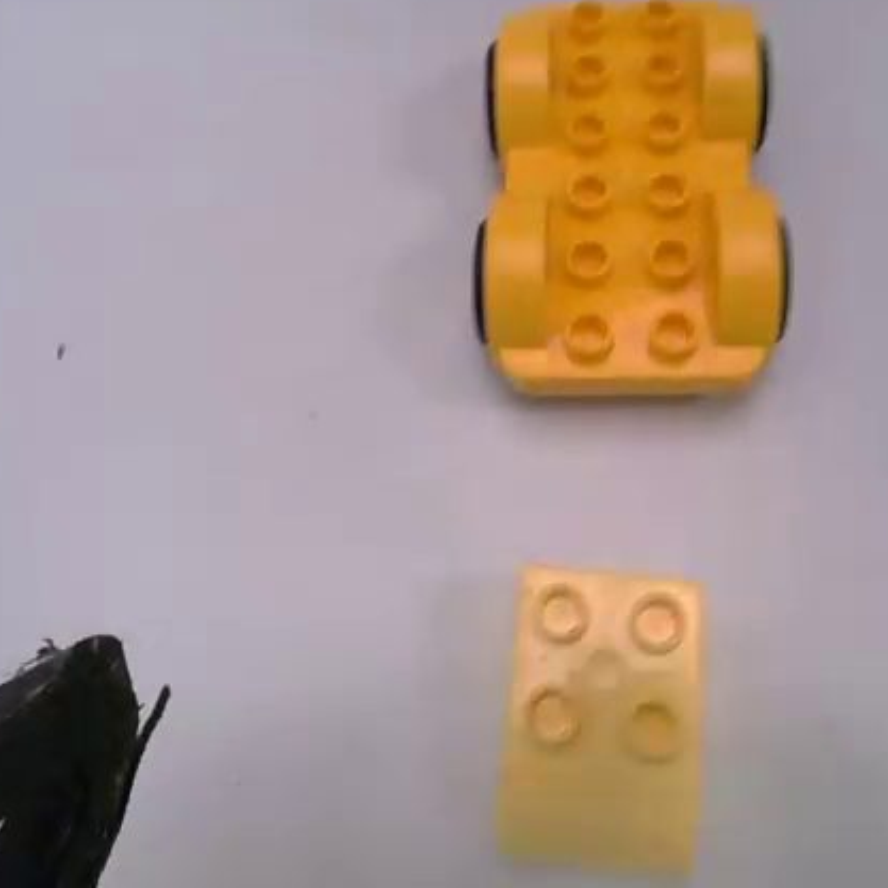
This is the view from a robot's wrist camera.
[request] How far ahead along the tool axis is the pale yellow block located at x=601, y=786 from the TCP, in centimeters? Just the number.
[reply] 2.0
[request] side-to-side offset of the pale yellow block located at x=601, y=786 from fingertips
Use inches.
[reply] 0.4 to the right
